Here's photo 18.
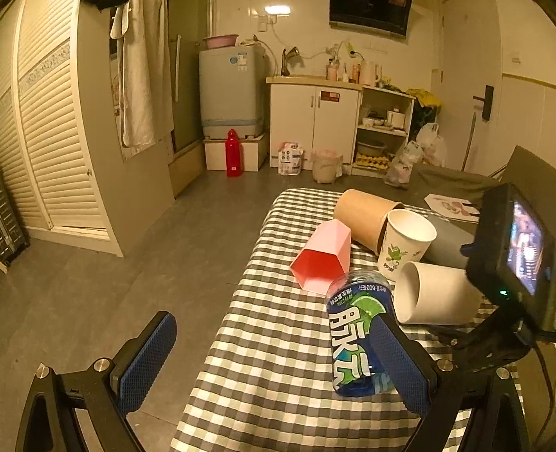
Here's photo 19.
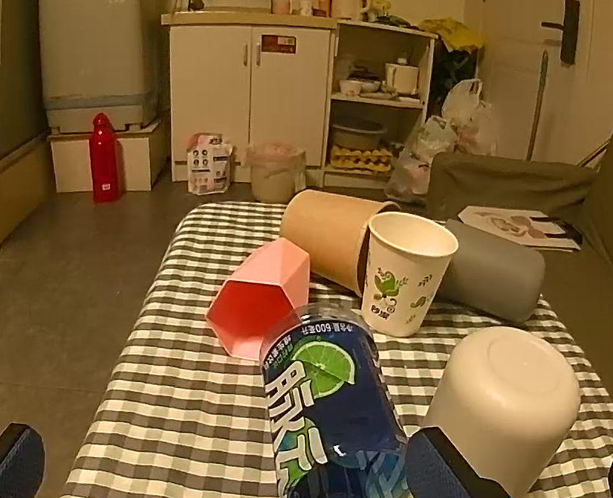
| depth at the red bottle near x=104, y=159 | 71.4 inches |
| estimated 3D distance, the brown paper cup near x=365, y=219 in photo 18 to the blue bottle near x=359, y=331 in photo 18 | 7.6 inches |
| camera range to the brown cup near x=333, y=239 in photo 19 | 15.2 inches |
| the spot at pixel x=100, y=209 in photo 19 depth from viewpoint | 70.5 inches |
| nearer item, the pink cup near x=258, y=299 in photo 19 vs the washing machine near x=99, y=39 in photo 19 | the pink cup |
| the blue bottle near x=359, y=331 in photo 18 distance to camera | 6.8 inches |
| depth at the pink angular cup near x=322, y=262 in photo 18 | 10.5 inches |
